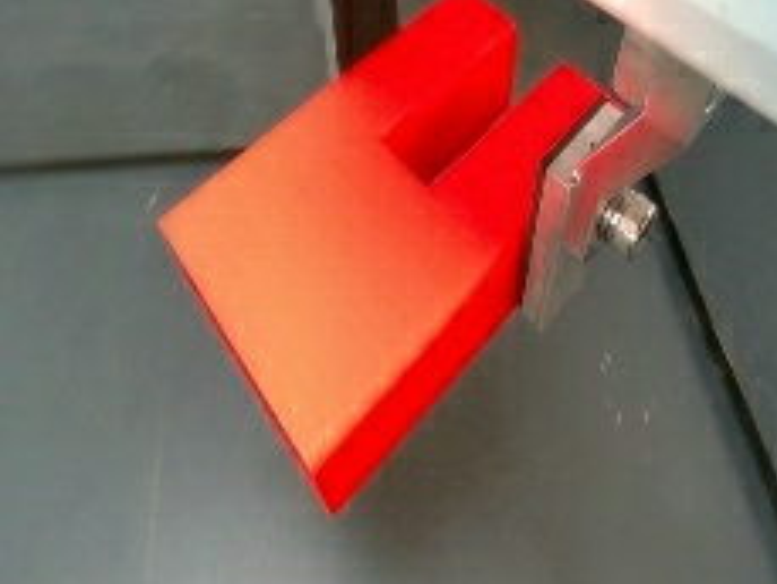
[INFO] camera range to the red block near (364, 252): 12.2 cm
